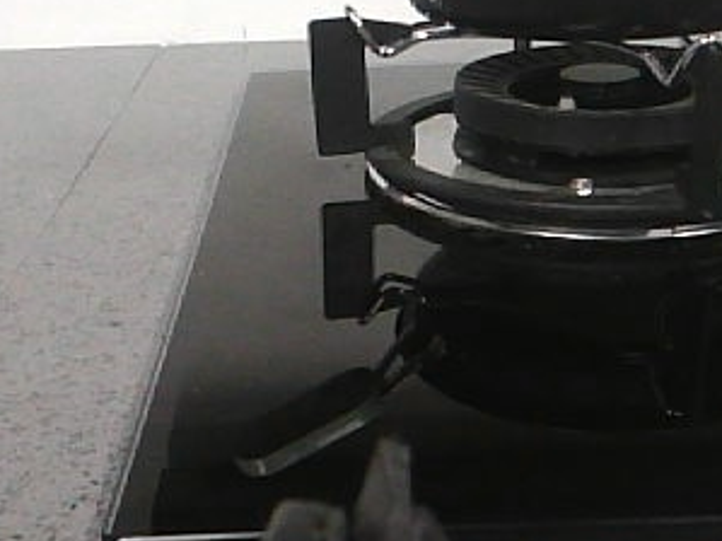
Operator: Given point 578,469 and point 715,64, return the one farther from the camera.
Robot: point 715,64
Operator: distance camera point 165,278
Robot: 38.9 centimetres
Operator: Please identify which of point 493,148 and point 616,433 is nearest the camera.
Robot: point 616,433
Operator: Distance of point 616,42 from the lens?
Robot: 37.1 centimetres
Operator: How far off is point 295,20 from whoever took this picture?
Robot: 71.5 centimetres
